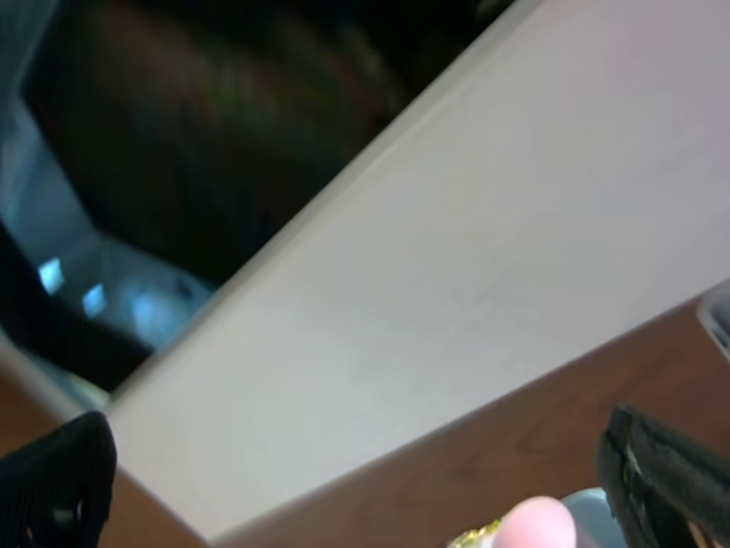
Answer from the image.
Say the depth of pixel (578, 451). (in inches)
20.7 in

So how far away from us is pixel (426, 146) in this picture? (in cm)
57.0 cm

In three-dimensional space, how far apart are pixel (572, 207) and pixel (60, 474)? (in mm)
571 mm

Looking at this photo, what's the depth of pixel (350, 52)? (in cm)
58.3 cm

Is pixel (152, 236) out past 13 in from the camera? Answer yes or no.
yes

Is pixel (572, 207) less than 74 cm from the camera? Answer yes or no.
yes

